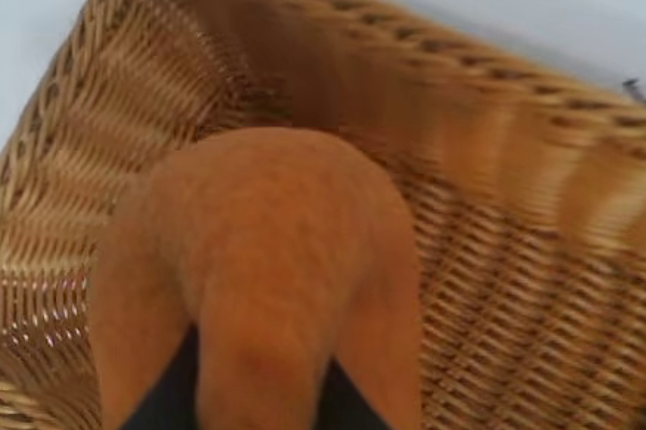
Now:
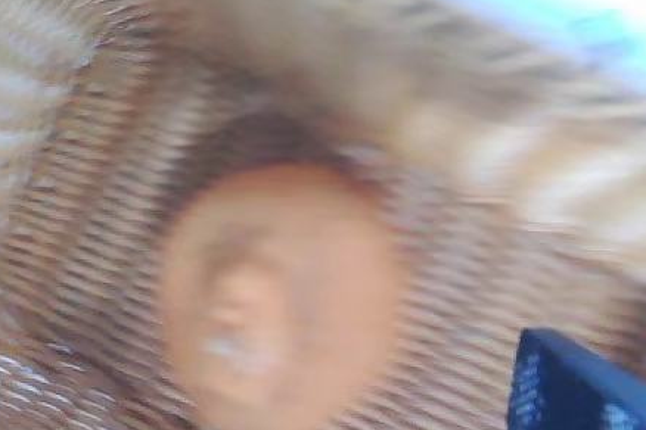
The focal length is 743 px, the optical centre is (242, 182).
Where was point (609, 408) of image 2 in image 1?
on the gripper
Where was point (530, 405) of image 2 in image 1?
on the gripper
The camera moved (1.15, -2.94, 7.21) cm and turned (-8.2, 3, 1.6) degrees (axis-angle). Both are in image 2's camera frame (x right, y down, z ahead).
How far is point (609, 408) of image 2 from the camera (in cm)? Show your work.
In image 1: it moves with the camera, so can't triangulate
Depth: about 9.2 cm
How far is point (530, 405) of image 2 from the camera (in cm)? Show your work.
In image 1: it moves with the camera, so can't triangulate
Depth: about 11.3 cm
